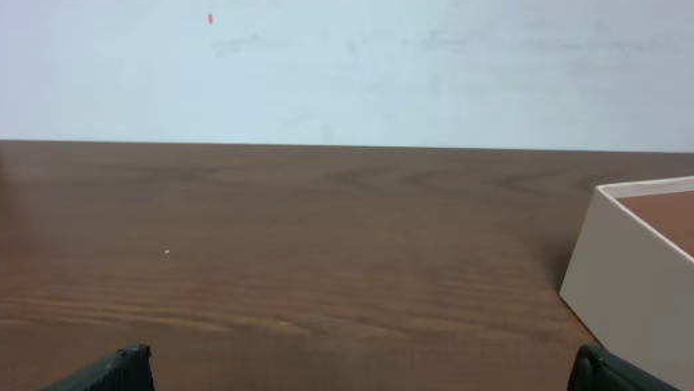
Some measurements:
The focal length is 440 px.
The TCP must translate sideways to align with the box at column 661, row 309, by 182 millimeters to the right.
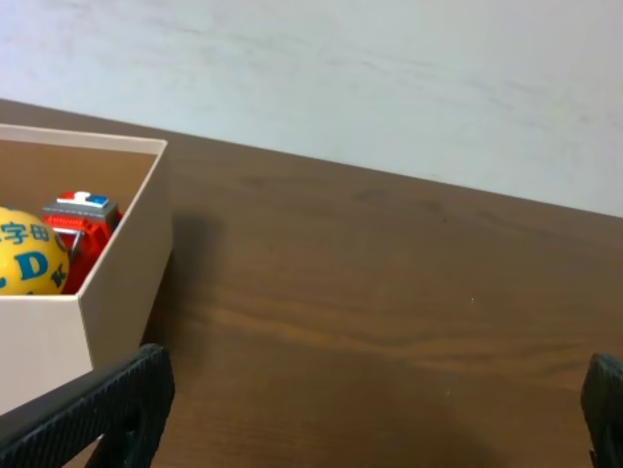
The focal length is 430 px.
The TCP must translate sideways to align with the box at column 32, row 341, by 151 millimeters to the left.
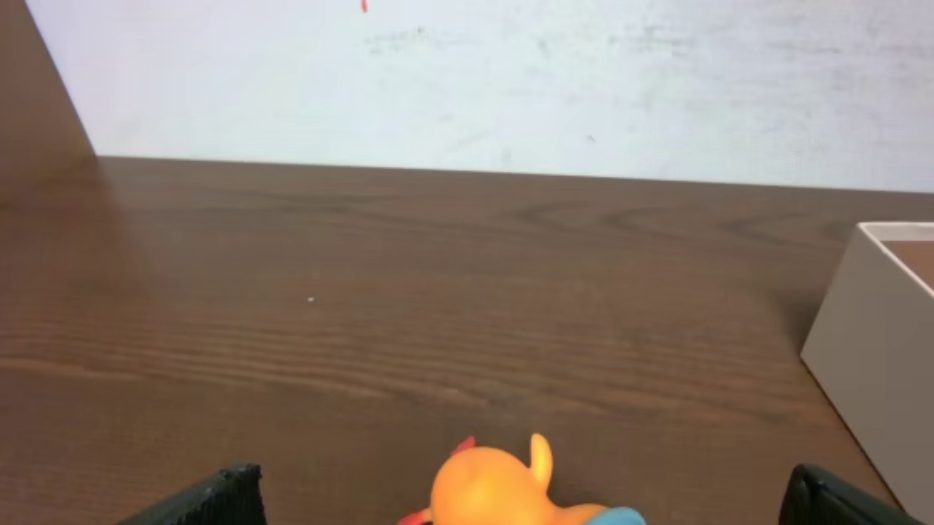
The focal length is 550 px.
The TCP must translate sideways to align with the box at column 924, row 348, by 193 millimeters to the right.
